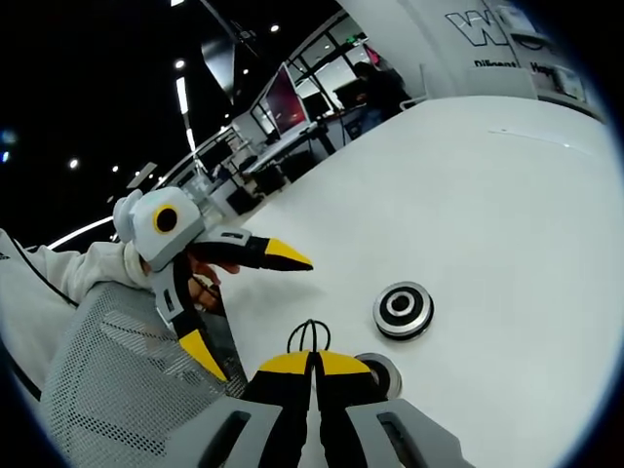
The spot at (252, 296) and the spot at (262, 132): how much farther off is the second one (centimetres)? Answer: 381.8
Where along the depth axis is the spot at (290, 250), counting from the camera (centimetres)? Answer: 19.6
Is the spot at (341, 228) less than 43cm away from where the picture was taken? Yes or no? Answer: Yes
Taking depth into account, what's the distance between the spot at (341, 228) and the spot at (252, 296) (centimetres)? Answer: 14.9
Tell me the distance between the camera and the spot at (342, 179). (Unit: centimetres) Answer: 39.6
How far into the scene is the spot at (385, 179), counting from the camera (centimetres)? Answer: 30.8
Estimate, in the real 3D scene, the distance from the spot at (290, 250) to the spot at (385, 179). (Unit: centimetres) Answer: 21.1
Calculate the distance from the spot at (362, 182) to the spot at (262, 132). (Unit: centimetres) Answer: 469.4
